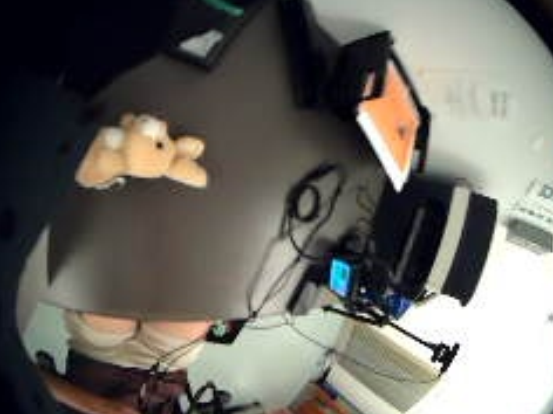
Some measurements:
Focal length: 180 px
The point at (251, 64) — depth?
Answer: 263 mm
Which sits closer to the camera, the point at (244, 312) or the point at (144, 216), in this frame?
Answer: the point at (144, 216)
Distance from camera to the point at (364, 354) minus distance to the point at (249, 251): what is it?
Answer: 1304 mm
